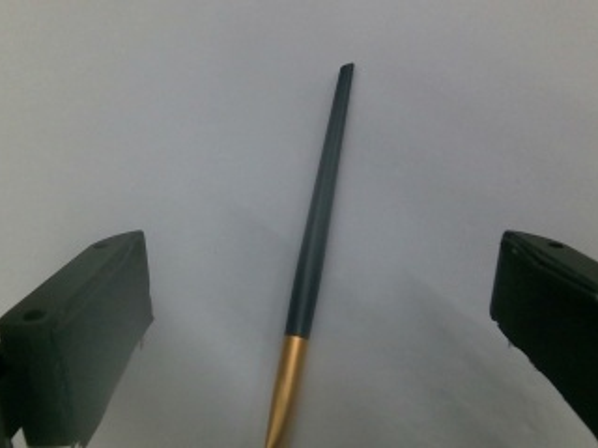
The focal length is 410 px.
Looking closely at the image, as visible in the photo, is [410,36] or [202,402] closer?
[202,402]

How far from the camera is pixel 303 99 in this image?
0.527 feet

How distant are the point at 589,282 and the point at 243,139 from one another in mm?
119

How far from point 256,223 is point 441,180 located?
6.7 cm

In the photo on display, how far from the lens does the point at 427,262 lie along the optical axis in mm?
134

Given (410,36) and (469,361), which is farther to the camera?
(410,36)

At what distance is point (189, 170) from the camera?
0.151 meters

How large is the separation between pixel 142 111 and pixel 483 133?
0.434 ft

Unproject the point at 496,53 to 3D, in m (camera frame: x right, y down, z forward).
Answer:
(0.079, -0.069, 0.165)

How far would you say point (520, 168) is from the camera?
14.5 cm

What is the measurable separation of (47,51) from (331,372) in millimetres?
181

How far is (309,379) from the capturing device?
122mm

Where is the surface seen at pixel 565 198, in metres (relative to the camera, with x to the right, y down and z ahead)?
(0.091, -0.009, 0.141)

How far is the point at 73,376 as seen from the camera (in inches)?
2.54

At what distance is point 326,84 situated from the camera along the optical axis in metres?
0.163

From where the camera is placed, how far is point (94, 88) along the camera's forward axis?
16.8 centimetres

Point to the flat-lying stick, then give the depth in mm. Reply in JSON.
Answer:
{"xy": [318, 224], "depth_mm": 137}

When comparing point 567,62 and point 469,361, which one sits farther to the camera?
point 567,62
